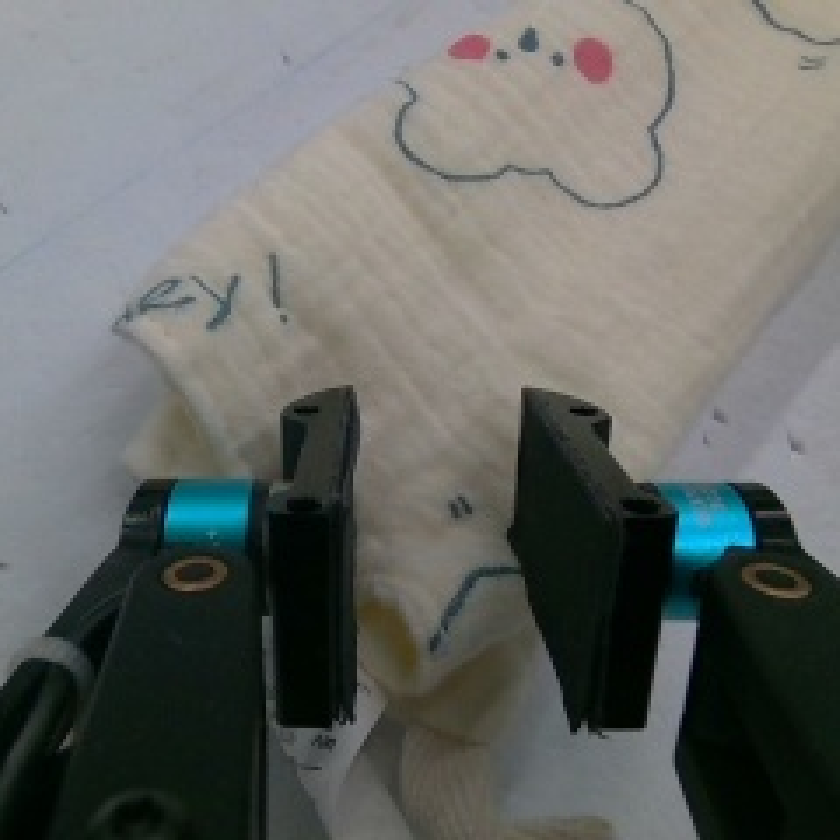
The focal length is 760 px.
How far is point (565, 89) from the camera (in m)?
0.138
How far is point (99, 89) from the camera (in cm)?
15.0
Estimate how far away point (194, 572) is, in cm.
7.1
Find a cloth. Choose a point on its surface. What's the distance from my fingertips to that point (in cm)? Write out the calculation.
Where the fingertips would meet: at (429, 470), depth: about 11.4 cm
Cloth: at (558, 218), depth: about 12.8 cm
Forward = object depth - fingertip depth = 12.8 - 11.4 = 1.4 cm
Right of the fingertips: about 2.3 cm
Down from the fingertips: about -4.1 cm
Total distance = sqrt(forward^2 + right^2 + down^2) = sqrt(1.4^2 + 2.3^2 + (-4.1)^2) = 4.9 cm
